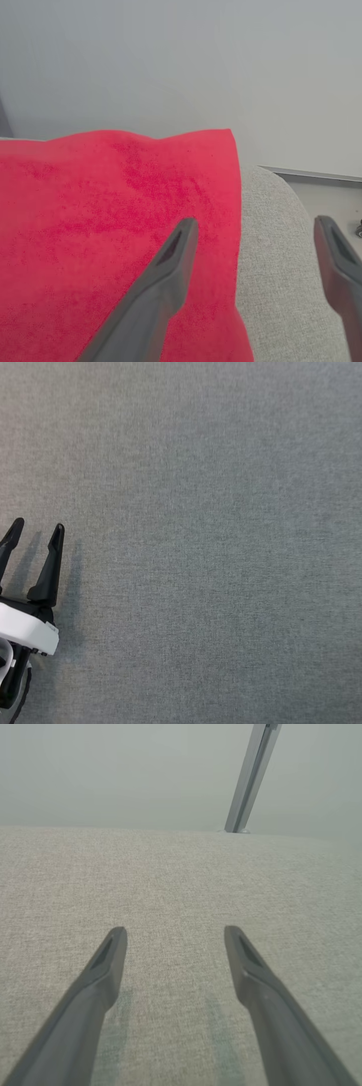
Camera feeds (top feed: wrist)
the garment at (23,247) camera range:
6.1 inches
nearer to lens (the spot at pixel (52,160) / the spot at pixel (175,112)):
the spot at pixel (52,160)
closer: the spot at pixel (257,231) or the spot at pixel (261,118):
the spot at pixel (257,231)
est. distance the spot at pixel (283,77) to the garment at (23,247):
19.3 inches
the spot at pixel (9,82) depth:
21.1 inches
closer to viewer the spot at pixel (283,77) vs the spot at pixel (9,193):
the spot at pixel (9,193)
